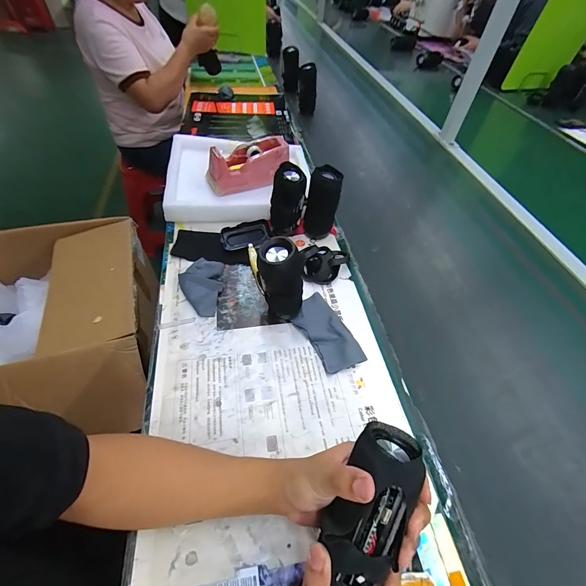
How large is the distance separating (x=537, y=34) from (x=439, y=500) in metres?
1.996

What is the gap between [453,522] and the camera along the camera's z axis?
375 mm

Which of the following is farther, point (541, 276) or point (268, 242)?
point (541, 276)

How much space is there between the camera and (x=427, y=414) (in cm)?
45.8

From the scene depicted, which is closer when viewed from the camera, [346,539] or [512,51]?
[346,539]

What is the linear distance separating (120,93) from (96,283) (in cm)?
73.1

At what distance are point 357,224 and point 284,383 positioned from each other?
49.6 centimetres

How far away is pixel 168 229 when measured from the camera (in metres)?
0.686

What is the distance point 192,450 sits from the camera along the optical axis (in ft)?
1.203

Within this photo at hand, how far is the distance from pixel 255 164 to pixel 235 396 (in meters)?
0.532

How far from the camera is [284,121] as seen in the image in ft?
3.578

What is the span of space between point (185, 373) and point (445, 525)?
405mm

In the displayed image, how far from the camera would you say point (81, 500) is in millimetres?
315

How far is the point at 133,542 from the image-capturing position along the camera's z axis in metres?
0.346

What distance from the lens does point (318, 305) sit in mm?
568

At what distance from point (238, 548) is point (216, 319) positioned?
0.323 meters

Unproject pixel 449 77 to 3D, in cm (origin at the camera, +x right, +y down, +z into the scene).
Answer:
(106.3, -146.7, 205.7)

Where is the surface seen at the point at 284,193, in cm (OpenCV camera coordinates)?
(-1.7, -20.2, 61.5)

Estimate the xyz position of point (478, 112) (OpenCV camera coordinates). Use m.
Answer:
(0.942, -0.917, 1.533)

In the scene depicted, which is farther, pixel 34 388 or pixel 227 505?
pixel 34 388

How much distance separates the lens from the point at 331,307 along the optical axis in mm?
575

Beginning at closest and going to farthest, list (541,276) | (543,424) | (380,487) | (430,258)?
(380,487), (543,424), (430,258), (541,276)

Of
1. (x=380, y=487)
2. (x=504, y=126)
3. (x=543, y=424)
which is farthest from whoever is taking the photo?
(x=504, y=126)
